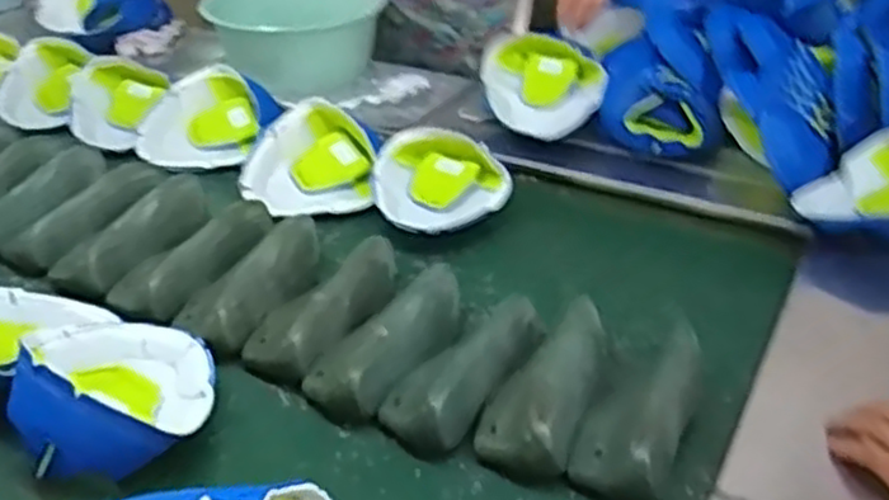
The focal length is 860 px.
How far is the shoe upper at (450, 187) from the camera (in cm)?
111.7
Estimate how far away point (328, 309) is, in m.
0.884
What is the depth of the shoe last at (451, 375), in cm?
83.5
